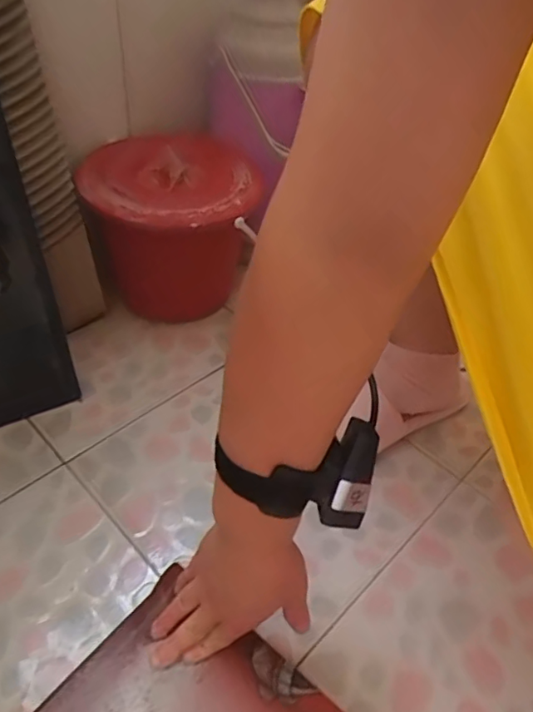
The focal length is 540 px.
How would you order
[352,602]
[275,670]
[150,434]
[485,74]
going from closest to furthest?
[485,74]
[275,670]
[352,602]
[150,434]

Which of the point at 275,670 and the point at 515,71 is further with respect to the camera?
the point at 275,670

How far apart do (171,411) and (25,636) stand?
267 mm

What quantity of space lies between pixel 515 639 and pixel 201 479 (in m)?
0.33

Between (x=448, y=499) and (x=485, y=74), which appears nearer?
(x=485, y=74)

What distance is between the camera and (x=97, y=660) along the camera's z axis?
0.44 m

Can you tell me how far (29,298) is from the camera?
551mm

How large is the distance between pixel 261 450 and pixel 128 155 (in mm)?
538

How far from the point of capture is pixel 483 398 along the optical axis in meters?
0.31

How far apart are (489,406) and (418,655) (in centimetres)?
27.5

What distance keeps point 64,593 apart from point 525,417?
413mm

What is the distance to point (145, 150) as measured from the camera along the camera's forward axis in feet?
2.34

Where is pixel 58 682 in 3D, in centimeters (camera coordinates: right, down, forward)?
(-16.5, 26.0, 43.2)

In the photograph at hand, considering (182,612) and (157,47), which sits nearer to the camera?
(182,612)

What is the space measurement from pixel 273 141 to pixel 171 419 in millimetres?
373

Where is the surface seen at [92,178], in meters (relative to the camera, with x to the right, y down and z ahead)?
(-0.207, -0.211, 0.646)

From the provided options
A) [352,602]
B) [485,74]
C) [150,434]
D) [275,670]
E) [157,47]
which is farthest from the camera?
[157,47]

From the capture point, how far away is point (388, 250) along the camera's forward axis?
25.8cm

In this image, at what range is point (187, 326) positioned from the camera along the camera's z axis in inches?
29.47

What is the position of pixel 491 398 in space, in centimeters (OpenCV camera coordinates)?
(12.7, 2.4, 30.7)

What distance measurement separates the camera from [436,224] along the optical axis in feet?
0.83

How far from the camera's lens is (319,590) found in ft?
1.64

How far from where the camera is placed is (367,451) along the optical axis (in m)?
0.35
